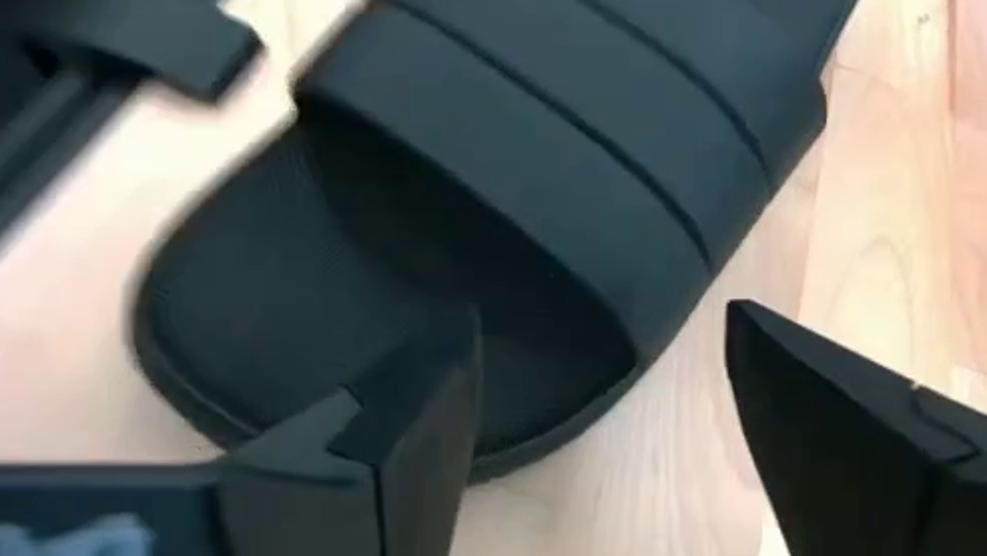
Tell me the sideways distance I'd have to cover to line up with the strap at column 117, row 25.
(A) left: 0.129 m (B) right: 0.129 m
(A) left: 0.129 m
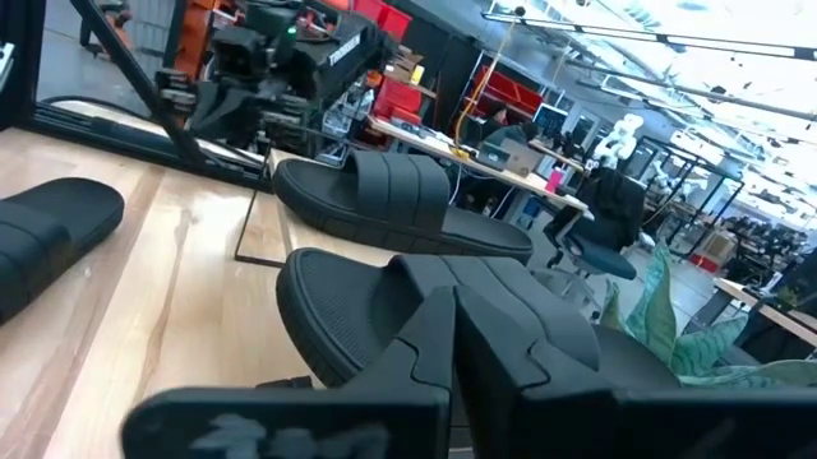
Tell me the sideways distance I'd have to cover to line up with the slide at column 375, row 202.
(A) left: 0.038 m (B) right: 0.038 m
(A) left: 0.038 m
